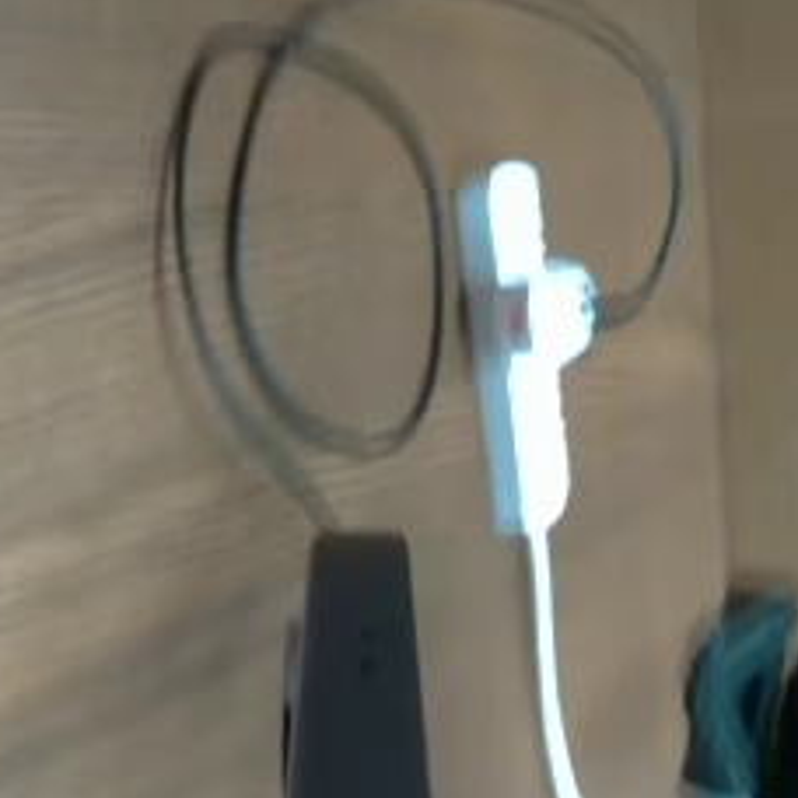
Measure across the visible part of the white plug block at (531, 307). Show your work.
True span ≈ 21.6 cm
Endpoints: (516, 161), (553, 520)
Span in pixels = √((553 - 516)² + (520 - 161)²) = 361 px
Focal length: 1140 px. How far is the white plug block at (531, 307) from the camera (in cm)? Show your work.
Distance = focal length · true span / span in pixels = 1140 · 21.6 / 361 = 68.2 cm
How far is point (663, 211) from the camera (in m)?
0.892
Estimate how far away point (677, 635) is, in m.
0.956
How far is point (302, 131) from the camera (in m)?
0.540
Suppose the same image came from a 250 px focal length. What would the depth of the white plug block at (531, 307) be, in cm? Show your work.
Distance = focal length · true span / span in pixels = 250 · 21.6 / 361 = 15.0 cm
